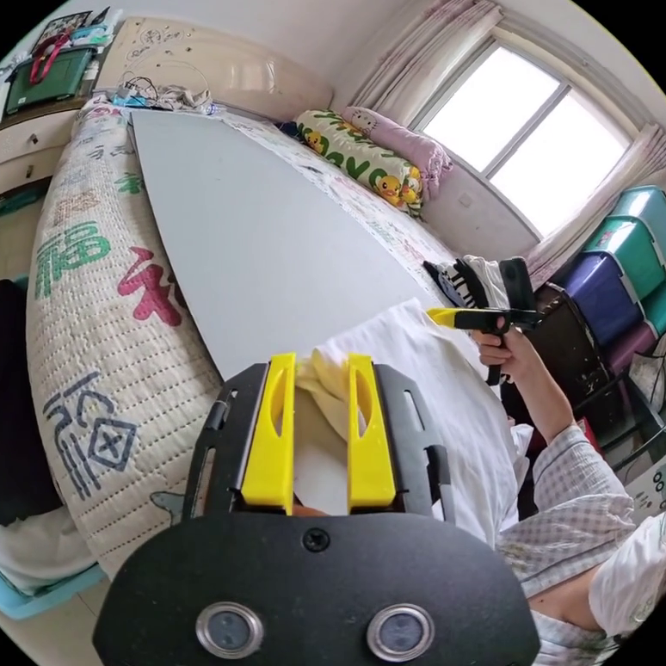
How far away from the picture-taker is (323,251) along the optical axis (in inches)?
19.57

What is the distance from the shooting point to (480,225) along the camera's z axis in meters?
2.225

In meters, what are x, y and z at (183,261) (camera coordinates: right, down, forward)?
(-0.198, -0.100, 0.280)

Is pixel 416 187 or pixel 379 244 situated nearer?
pixel 379 244

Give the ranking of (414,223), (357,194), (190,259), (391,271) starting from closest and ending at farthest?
(190,259) → (391,271) → (357,194) → (414,223)

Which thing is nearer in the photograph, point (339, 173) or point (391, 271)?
point (391, 271)

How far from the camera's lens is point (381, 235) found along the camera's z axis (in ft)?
3.023

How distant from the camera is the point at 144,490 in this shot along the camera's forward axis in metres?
0.126

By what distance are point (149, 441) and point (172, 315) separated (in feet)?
0.476

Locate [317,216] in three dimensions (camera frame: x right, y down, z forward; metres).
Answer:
(-0.039, -0.323, 0.628)

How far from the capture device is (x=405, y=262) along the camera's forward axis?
0.857m

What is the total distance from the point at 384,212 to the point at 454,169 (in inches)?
68.02

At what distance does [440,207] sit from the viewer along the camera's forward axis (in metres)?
2.388

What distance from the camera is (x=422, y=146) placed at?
173.8 cm

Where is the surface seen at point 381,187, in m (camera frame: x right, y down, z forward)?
(0.414, -1.220, 1.810)

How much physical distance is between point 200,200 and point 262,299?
28.6cm

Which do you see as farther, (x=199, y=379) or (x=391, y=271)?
(x=391, y=271)

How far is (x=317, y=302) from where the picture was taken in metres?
0.374

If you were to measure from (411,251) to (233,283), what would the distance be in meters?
0.943

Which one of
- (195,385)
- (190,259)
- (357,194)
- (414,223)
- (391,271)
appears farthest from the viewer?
(414,223)

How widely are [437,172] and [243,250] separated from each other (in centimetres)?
245.8

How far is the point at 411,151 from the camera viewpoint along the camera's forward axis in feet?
5.870

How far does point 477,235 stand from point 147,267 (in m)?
2.884
